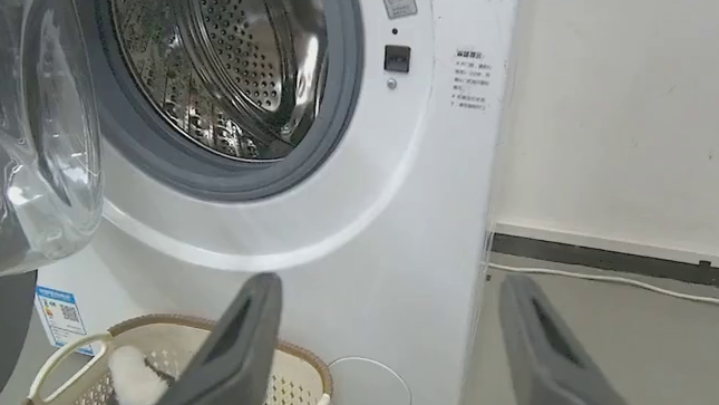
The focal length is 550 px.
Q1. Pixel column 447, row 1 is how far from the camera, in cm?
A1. Approximately 44.3cm.

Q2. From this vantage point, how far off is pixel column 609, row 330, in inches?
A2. That's 35.8in.

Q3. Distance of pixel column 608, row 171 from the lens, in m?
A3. I'd estimate 0.998m.

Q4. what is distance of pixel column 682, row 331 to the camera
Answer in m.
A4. Somewhere near 0.907m.

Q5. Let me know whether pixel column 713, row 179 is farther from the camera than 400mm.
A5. yes

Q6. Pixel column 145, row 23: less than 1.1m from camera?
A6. yes

